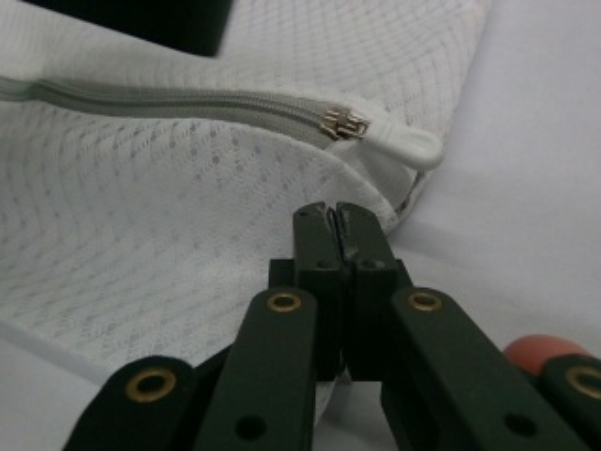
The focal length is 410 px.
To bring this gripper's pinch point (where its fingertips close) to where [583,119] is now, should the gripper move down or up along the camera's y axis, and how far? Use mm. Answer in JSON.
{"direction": "up", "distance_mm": 40}

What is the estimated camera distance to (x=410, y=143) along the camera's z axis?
3.74 inches

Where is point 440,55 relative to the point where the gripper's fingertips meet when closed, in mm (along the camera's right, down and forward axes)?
(39, -66, 30)

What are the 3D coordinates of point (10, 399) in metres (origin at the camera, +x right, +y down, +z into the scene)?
(-0.076, 0.046, 0.108)

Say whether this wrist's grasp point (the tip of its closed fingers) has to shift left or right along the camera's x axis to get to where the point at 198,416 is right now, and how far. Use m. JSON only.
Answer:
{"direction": "left", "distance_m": 0.025}

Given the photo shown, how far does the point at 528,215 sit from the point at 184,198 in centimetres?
9.4

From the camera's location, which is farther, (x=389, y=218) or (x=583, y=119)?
(x=583, y=119)

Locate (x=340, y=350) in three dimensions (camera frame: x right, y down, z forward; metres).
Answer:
(0.008, 0.024, 0.080)

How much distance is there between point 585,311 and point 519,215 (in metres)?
0.029

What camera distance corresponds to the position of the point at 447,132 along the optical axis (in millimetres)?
123

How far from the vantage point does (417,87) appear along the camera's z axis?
0.419 ft

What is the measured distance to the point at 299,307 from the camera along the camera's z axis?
68 mm

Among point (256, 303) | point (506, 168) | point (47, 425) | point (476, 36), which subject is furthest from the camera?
point (476, 36)

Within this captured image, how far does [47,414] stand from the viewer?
0.092m

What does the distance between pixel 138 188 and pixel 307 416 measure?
8.6 cm

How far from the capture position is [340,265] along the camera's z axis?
7.7cm

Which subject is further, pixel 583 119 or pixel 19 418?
pixel 583 119

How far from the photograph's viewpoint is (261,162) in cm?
10.0

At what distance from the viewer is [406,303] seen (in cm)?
6.9

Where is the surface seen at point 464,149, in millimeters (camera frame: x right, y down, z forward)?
(52, -24, 128)

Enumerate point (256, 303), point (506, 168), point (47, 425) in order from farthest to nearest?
point (506, 168), point (47, 425), point (256, 303)

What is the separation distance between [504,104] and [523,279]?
0.214 ft

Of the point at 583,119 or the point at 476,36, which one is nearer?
the point at 583,119

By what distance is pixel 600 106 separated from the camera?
0.129 metres

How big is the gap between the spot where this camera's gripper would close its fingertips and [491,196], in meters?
0.047

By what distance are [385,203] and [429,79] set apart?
56mm

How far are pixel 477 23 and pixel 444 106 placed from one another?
0.062 metres
